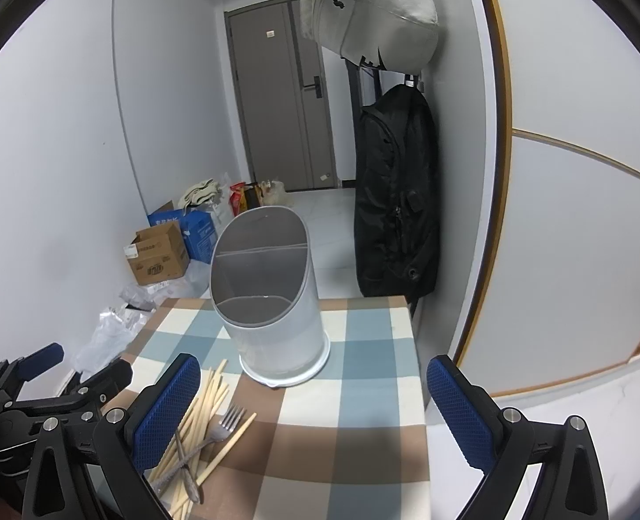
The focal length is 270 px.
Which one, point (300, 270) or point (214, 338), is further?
point (214, 338)

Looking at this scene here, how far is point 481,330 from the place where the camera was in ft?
1.28

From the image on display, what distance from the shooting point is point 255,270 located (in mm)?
285

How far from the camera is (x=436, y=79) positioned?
14.06 inches

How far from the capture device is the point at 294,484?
181 mm

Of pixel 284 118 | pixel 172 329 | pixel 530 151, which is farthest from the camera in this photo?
pixel 284 118

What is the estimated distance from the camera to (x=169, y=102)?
1348 millimetres

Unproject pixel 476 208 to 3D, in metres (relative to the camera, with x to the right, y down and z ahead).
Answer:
(0.203, -0.070, 0.306)

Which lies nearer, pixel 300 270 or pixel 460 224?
pixel 300 270

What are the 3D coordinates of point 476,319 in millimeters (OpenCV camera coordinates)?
(253, 92, 378)

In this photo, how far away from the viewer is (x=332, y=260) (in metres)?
1.36

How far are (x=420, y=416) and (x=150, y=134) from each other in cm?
172.1

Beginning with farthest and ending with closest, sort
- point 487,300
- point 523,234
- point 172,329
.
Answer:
point 172,329, point 487,300, point 523,234

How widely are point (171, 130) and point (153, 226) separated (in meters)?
0.74

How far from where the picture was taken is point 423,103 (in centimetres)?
39.2

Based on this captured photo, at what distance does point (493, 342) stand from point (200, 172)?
2017 mm

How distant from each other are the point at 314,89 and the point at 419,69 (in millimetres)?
2122

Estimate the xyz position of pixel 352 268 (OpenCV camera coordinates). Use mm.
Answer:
(151, 41, 1265)

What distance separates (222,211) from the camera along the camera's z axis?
159.7cm

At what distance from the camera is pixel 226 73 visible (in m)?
2.00

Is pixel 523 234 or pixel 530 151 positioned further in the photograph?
pixel 523 234

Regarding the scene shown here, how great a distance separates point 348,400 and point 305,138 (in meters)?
2.46

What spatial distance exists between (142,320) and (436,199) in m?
1.17
